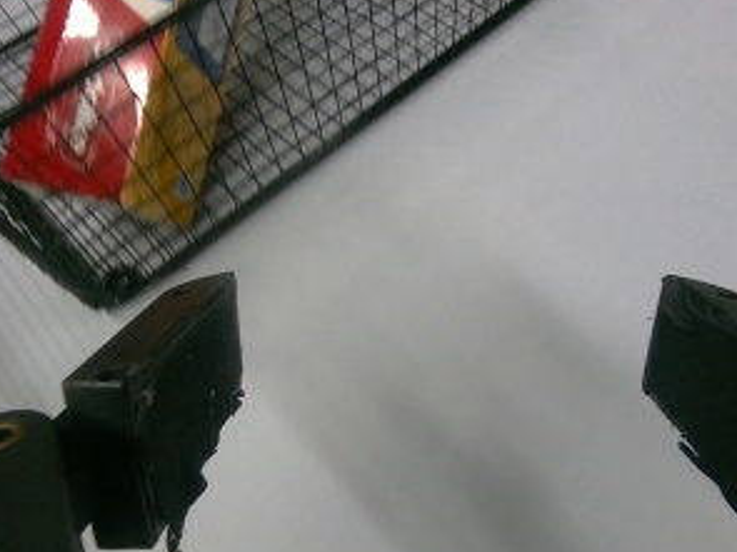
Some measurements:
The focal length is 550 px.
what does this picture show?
it's a slightly blurry view of an open gripper over a pale surface, next to a black wire basket with red and yellow packaging in it.
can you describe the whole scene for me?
a black wire mesh basket sits at the upper left on a pale surface, with shiny red and yellow packaging inside it. two dark gripper fingers with ragged edges come in from the left and right, and the area between them is empty.
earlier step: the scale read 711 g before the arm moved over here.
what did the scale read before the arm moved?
711 g
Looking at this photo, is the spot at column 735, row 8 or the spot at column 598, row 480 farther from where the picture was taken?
The spot at column 735, row 8.
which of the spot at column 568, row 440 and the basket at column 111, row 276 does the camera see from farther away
The basket at column 111, row 276.
